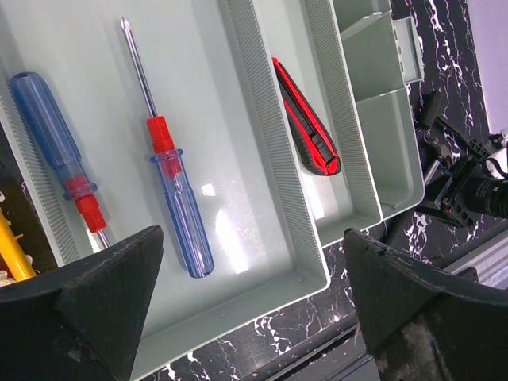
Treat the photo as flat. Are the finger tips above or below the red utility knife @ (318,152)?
Below.
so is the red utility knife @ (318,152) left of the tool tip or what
No.
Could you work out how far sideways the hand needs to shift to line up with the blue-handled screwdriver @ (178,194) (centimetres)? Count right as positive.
-5.2
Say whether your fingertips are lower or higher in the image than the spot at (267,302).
Higher.
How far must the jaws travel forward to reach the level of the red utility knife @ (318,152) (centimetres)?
16.9
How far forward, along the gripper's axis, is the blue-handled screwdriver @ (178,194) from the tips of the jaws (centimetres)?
5.9
